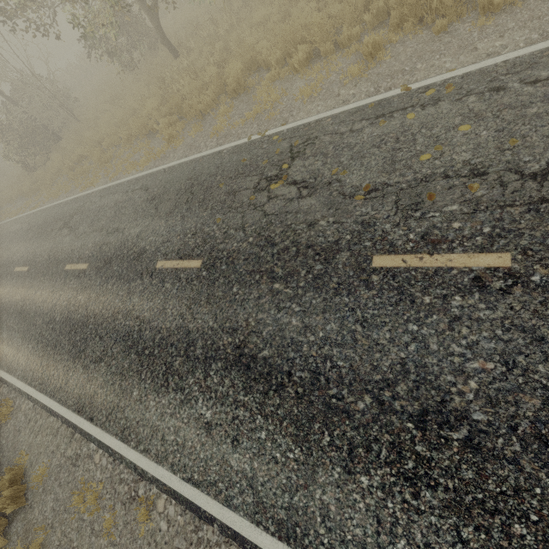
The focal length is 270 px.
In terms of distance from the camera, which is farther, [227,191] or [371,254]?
[227,191]

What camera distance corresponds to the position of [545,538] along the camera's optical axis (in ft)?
7.36

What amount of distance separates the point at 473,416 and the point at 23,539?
843 cm

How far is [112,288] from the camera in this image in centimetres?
716

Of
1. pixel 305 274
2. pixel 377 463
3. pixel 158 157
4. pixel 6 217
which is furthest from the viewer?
pixel 6 217

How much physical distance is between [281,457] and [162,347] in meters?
3.08

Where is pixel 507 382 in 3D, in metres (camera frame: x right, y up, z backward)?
(2.29, -1.06, -2.70)

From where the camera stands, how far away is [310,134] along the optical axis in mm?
5887

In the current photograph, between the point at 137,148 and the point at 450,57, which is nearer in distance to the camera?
the point at 450,57

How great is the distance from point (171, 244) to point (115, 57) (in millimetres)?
13101

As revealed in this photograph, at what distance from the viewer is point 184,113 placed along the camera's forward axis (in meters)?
10.2

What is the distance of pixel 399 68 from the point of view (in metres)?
5.64

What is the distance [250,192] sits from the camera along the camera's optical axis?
19.6 ft

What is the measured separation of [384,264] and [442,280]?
28.1 inches

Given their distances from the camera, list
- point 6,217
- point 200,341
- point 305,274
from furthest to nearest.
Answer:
1. point 6,217
2. point 200,341
3. point 305,274

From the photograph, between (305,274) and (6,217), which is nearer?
(305,274)

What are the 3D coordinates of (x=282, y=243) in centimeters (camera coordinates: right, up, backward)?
(14, 56, -488)

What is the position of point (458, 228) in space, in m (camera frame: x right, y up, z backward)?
(2.35, 0.59, -3.51)

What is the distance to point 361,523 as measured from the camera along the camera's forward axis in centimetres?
287

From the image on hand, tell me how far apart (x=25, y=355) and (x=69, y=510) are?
5164 millimetres

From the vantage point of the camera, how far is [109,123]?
1407 centimetres

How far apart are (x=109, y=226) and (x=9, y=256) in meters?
8.42

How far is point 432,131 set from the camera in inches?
171
